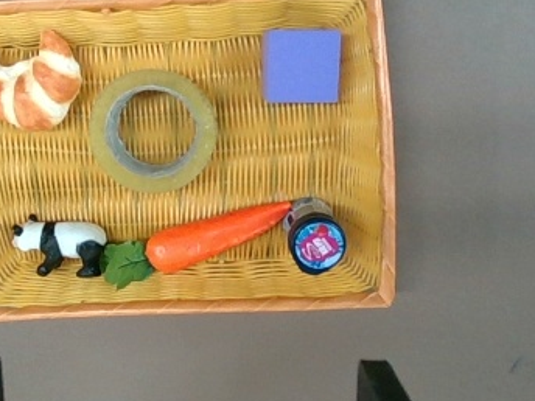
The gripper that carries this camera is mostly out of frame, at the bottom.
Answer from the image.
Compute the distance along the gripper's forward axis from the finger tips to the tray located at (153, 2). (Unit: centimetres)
Roughly 35.8 cm
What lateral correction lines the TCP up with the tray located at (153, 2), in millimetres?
Left 45 mm
